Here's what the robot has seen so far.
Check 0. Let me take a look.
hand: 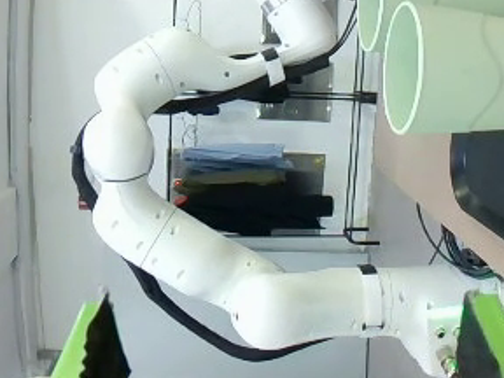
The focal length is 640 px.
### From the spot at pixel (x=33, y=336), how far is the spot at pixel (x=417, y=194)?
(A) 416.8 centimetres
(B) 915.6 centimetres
(A)

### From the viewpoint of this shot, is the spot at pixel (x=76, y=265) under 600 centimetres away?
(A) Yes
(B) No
(A)

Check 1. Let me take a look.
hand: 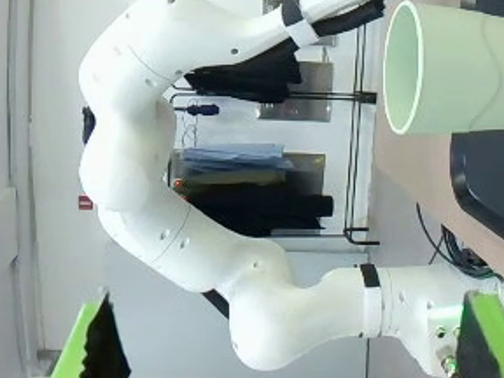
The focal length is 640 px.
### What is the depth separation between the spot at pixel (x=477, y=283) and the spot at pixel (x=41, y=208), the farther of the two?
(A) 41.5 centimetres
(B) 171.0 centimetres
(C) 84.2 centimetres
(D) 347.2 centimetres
(D)

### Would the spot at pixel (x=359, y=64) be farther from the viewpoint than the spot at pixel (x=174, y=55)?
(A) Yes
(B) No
(A)

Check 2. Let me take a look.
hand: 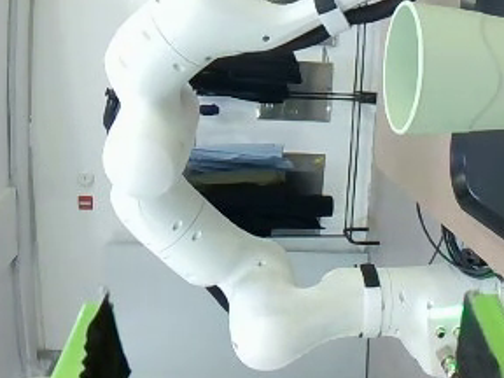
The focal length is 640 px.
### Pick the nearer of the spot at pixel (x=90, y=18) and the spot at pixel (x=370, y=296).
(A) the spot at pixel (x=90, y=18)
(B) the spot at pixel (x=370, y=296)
(B)

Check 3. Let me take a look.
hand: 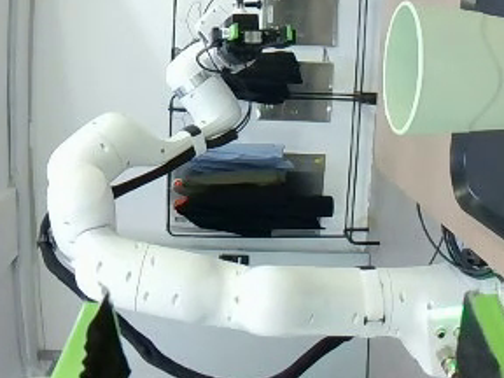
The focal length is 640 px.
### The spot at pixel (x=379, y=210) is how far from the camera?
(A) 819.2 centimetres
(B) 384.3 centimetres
(B)

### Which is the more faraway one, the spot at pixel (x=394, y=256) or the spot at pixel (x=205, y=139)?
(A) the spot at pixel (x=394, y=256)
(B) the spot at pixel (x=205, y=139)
(A)

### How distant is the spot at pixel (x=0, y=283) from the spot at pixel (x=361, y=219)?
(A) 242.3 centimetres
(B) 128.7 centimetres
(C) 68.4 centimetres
(A)

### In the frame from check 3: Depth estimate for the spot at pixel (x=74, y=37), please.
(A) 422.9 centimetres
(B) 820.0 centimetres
(A)

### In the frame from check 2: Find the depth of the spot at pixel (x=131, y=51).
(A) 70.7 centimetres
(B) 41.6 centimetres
(A)

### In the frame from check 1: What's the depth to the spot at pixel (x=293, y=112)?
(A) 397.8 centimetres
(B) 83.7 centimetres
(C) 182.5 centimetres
(A)

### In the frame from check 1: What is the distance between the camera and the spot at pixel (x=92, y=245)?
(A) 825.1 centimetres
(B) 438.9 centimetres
(B)

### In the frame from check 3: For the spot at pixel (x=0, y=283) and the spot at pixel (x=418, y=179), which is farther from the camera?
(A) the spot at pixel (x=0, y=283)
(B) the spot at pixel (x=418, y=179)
(A)

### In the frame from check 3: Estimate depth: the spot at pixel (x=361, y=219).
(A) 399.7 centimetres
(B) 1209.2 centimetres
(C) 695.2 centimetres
(A)

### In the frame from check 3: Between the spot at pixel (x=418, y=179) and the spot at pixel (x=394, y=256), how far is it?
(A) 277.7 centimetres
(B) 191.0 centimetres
(A)

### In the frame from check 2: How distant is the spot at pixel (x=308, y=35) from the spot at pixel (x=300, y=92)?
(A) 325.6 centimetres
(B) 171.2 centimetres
(A)

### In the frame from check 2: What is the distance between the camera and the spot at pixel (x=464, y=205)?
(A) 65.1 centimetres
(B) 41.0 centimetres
(A)

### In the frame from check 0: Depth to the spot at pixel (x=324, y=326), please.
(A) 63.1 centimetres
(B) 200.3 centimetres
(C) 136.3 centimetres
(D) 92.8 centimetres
(D)

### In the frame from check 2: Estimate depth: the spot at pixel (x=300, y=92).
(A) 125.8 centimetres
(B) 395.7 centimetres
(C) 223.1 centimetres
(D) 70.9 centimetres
(B)

